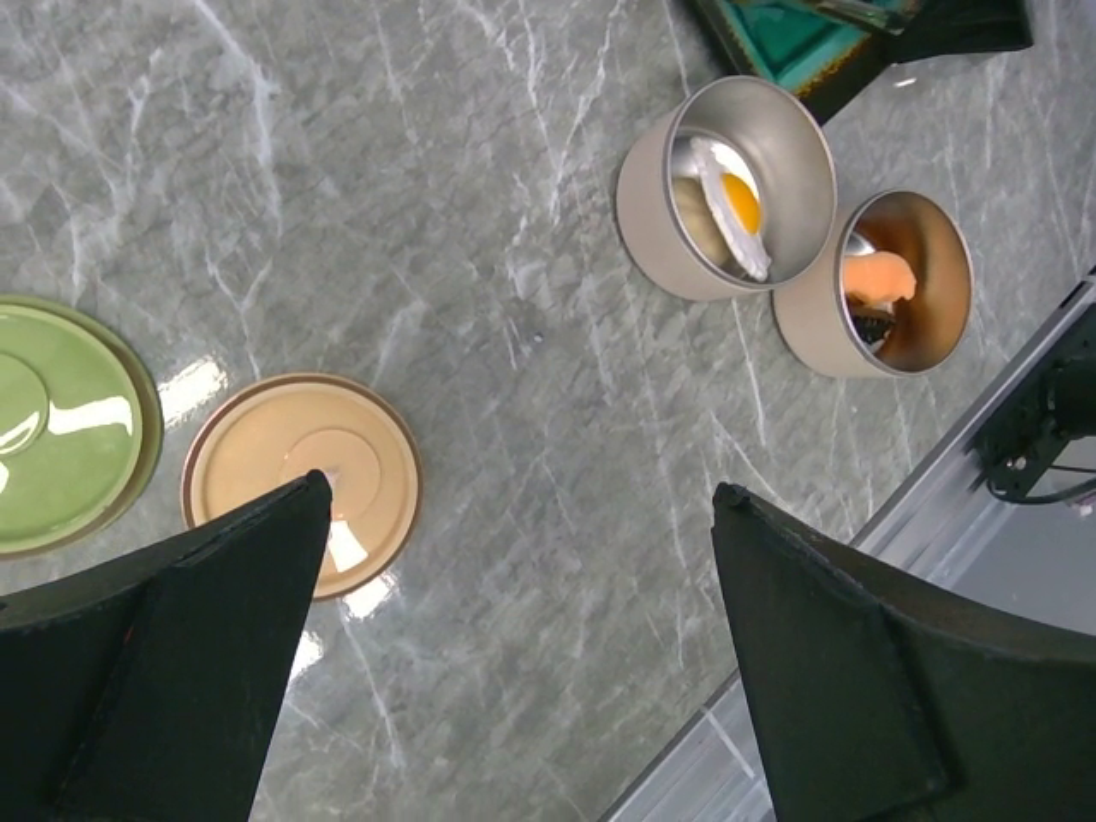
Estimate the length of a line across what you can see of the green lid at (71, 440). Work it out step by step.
True size ≈ 9.4 cm
Endpoints: (71, 321), (71, 535)
Size in the image = 535 - 321 = 214 px
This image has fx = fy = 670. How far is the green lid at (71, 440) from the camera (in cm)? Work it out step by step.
Depth = focal length * true size / size in the image = 670 * 9.4 / 214 = 29.4 cm
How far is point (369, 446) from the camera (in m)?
0.339
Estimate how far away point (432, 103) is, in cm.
36.1
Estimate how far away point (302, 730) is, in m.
0.340
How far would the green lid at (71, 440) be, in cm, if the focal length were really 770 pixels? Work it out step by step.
Depth = focal length * true size / size in the image = 770 * 9.4 / 214 = 33.8 cm
